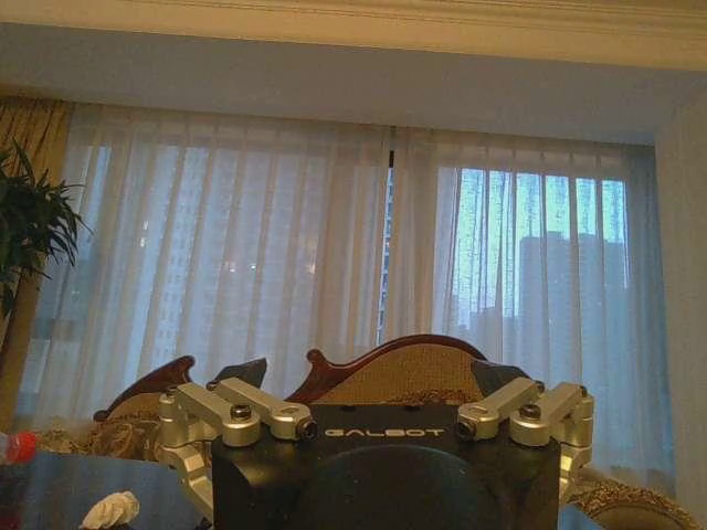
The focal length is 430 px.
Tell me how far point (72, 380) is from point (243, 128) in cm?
180.3

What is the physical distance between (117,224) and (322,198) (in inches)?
49.55

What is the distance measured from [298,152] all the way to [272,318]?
1037 mm

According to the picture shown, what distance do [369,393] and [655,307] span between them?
6.144 feet

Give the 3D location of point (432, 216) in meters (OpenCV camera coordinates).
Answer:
(0.511, -0.316, 2.633)

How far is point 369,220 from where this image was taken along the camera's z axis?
2.61 m

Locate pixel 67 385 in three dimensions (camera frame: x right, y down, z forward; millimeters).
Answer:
(-1602, 670, 2444)

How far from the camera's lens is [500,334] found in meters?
2.49

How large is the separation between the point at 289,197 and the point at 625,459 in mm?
2405

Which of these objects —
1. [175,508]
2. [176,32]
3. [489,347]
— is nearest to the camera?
[175,508]

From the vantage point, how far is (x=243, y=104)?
2.40 metres

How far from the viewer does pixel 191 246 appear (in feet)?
8.50

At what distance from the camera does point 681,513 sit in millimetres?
918

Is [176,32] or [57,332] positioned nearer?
[176,32]

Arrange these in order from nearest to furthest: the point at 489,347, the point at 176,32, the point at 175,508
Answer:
the point at 175,508
the point at 176,32
the point at 489,347

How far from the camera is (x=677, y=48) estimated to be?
1787 mm

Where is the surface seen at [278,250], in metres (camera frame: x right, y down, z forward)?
(-0.415, -0.111, 2.582)

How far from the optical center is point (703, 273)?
5.855ft

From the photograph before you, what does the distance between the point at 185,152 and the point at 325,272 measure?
46.14 inches

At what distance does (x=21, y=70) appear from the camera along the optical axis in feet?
7.41

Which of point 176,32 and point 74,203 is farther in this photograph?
point 74,203

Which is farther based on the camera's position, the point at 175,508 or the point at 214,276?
the point at 214,276

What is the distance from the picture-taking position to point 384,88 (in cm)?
213.5
